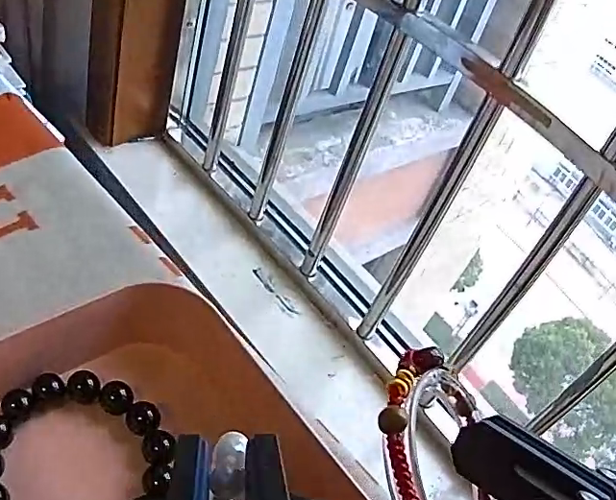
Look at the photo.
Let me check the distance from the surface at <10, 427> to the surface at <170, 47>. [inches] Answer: 29.3
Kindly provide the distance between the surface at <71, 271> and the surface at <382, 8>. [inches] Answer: 16.5
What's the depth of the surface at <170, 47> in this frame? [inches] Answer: 33.5
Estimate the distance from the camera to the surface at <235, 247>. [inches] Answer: 33.0
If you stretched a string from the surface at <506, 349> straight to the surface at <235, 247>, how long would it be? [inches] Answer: 16.1
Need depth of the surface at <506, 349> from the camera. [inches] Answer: 24.0
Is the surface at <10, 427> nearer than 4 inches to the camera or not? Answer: No.
